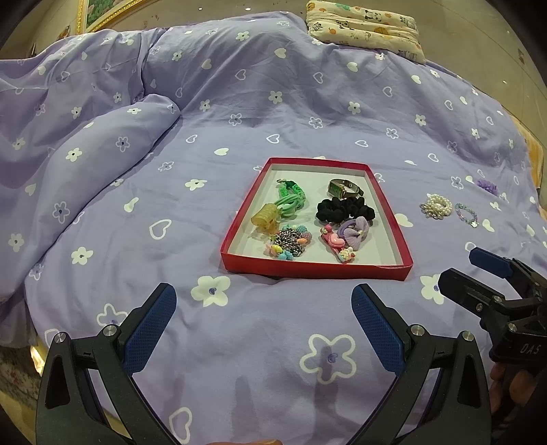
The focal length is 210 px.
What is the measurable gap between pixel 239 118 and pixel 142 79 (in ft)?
1.571

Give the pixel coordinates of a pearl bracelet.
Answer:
[436,205]

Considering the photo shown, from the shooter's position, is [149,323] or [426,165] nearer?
[149,323]

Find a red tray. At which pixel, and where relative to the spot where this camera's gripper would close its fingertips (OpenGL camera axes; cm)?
(239, 219), offset (-3.3, 4.3, -15.1)

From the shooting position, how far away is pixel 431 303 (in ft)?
0.485

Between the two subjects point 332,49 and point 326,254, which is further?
point 332,49

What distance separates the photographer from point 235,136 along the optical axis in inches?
21.99

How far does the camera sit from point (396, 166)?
42.0cm

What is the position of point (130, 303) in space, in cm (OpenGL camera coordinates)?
(-16.0, -9.3, -20.3)

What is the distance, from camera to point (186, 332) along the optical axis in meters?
0.178

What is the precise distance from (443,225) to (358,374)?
0.990 ft

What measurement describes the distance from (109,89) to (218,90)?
44.2 centimetres

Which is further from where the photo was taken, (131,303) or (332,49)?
(332,49)

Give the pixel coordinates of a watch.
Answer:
[343, 187]

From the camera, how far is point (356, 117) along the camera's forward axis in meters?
0.538

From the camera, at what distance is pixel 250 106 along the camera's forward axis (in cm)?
56.4

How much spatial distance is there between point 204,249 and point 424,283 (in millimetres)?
261

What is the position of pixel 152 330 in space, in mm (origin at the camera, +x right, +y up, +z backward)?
(-49, -46, -76)

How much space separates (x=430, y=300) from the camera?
152 millimetres

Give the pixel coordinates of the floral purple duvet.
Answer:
[102, 144]

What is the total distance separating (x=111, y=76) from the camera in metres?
0.489

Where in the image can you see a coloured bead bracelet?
[466,213]
